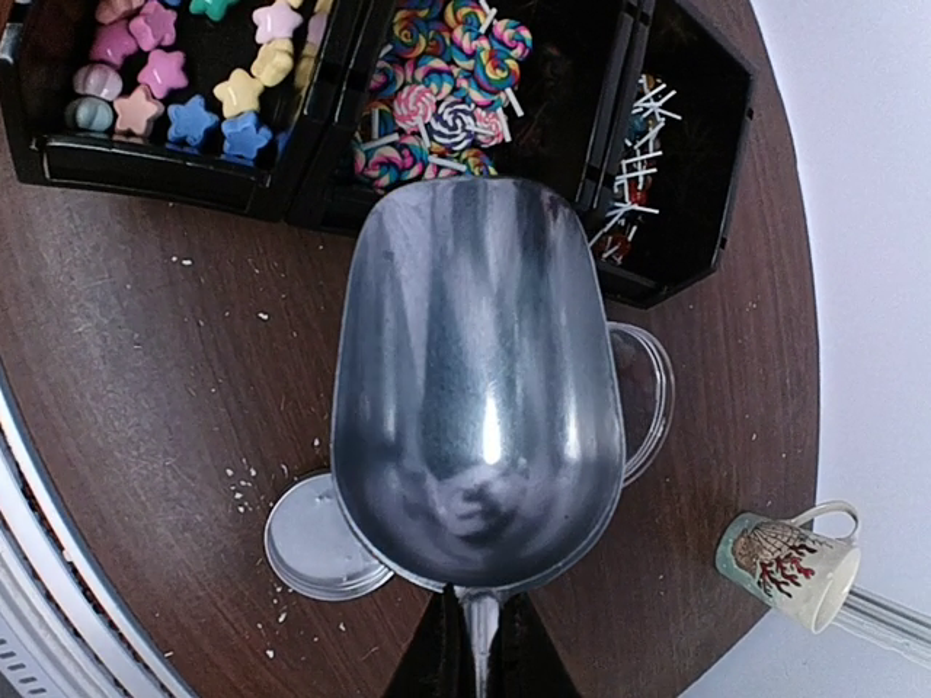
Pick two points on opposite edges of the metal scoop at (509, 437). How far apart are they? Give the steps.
Actual size: about 6.0 cm
Opposite edges: (333, 437), (623, 437)
Size in the image = 623 - 333 = 290 px
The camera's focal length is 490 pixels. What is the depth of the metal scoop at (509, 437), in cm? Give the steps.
Distance = focal length * actual size / size in the image = 490 * 6.0 / 290 = 10.1 cm
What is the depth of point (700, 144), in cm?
27.7
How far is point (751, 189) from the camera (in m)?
0.409
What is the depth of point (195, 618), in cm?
24.0
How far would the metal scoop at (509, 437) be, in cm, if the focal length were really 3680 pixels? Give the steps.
Distance = focal length * actual size / size in the image = 3680 * 6.0 / 290 = 76.1 cm
